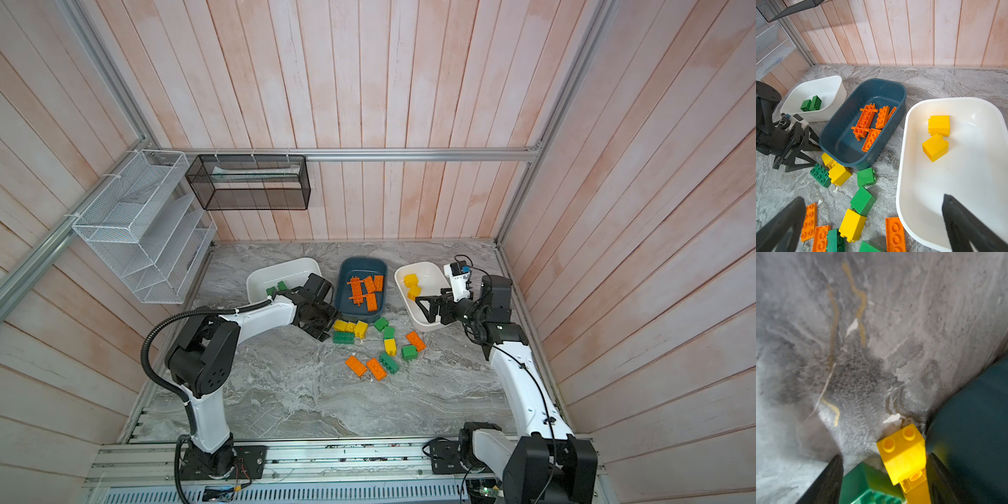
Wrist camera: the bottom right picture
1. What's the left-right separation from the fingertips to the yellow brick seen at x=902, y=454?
13 millimeters right
